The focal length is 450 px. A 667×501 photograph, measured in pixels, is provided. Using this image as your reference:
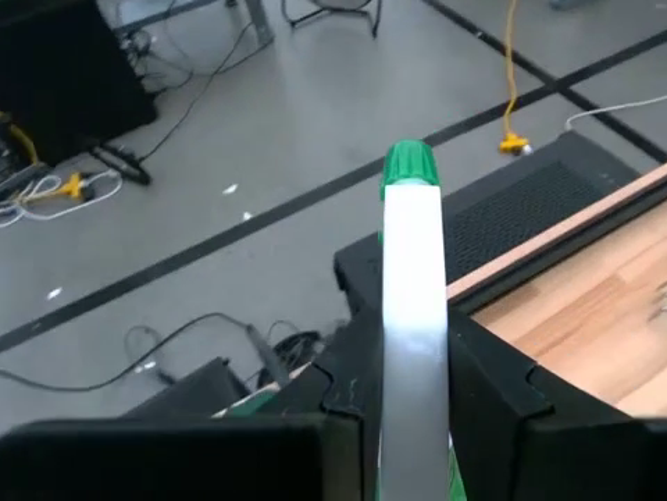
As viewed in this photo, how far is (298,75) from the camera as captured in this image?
7.523 feet

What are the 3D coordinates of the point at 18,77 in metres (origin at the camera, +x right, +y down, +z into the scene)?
(-1.208, -0.667, 1.830)

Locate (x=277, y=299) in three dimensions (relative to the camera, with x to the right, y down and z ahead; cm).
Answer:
(-18.2, 16.3, 150.4)

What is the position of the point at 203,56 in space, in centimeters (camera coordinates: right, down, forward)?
(-70.1, -105.5, 251.1)

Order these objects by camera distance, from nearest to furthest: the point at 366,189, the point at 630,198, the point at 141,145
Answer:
1. the point at 630,198
2. the point at 366,189
3. the point at 141,145

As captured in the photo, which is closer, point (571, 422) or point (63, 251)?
point (571, 422)

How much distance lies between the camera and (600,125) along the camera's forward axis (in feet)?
5.770

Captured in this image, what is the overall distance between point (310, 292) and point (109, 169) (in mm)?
1175

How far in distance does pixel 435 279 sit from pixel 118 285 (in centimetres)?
174.3

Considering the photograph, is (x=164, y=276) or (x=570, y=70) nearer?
(x=164, y=276)

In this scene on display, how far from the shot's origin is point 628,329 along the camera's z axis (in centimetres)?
39.7

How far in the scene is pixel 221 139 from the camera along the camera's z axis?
207.1cm

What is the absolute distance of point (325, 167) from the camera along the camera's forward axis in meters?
1.852

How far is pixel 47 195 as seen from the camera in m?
1.996

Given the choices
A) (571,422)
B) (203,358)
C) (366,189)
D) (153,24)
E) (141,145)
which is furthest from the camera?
(153,24)

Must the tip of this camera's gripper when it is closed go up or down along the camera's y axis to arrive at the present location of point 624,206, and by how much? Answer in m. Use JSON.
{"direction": "up", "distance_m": 0.068}

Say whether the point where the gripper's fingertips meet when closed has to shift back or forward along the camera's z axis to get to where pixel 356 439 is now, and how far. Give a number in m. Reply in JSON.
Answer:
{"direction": "back", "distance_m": 0.049}

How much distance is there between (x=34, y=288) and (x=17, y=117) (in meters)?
0.720

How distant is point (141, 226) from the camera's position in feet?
5.951

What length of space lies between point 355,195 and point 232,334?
0.682m

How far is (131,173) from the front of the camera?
1.968m

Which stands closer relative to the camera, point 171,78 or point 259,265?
point 259,265

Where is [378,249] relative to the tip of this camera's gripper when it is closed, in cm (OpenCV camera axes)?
(5.3, -2.1, 59.8)

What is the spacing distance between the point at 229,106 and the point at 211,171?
0.449 m

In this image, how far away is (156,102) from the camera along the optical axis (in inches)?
91.65

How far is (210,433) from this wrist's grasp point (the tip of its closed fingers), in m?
0.078

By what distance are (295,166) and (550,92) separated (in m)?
1.182
